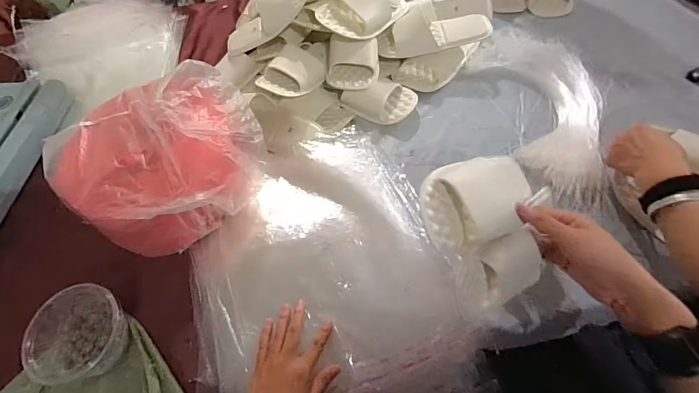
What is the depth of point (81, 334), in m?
0.45
